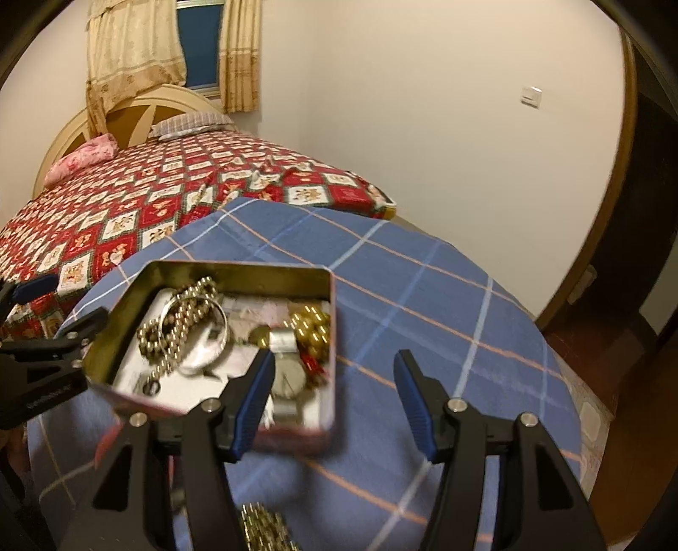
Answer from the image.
Between the blue cloth @ x=423, y=271 and the spot at pixel x=389, y=92, the distance is 1.516 m.
Along the camera's viewing axis, the spot at pixel x=456, y=276 is 0.312 m out.
The offset in depth of the blue cloth @ x=423, y=271 relative to the spot at pixel x=222, y=443 is 0.256 m.
In terms of distance to the camera, between the spot at pixel x=468, y=224 and the spot at pixel x=300, y=342 the larger belongs to the spot at pixel x=468, y=224.
The picture puts the spot at pixel x=527, y=273 at a depth of 0.987 m.
Between the spot at pixel x=477, y=173 and the spot at pixel x=389, y=92, the one closer to the camera is the spot at pixel x=477, y=173.
